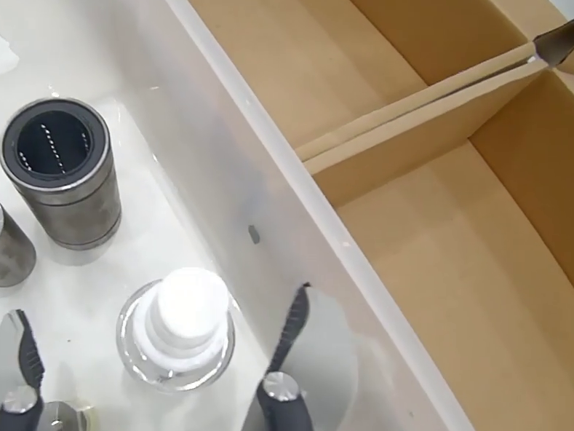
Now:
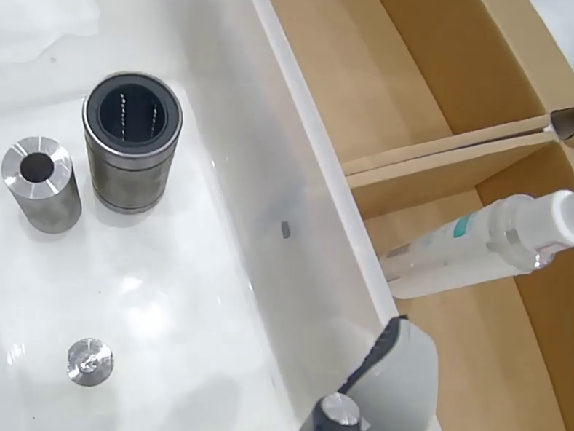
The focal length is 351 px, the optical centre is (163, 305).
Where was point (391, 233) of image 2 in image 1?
[386, 209]
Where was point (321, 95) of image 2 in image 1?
[275, 79]
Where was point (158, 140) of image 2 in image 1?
[85, 166]
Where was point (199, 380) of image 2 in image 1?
[196, 419]
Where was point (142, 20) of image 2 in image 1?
[59, 43]
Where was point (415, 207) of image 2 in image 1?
[406, 176]
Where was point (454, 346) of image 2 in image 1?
[485, 322]
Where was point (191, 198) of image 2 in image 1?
[153, 218]
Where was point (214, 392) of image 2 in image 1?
[216, 429]
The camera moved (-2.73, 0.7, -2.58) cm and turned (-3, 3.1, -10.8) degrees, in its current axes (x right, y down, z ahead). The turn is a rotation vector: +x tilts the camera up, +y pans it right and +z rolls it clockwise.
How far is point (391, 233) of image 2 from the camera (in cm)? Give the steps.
Same point in image 1: (386, 209)
Lens distortion: too large to triangulate
Depth ≈ 25.9 cm
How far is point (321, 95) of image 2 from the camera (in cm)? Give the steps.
Same point in image 1: (275, 79)
Lens distortion: too large to triangulate
Depth ≈ 27.2 cm
